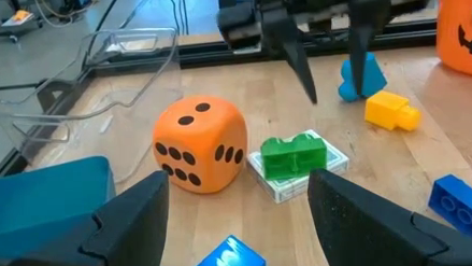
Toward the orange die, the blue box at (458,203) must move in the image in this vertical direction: up.
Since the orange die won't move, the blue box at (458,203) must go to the left in the image to meet it.
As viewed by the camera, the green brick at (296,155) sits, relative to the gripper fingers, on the right.
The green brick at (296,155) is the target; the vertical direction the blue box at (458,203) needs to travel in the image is up.
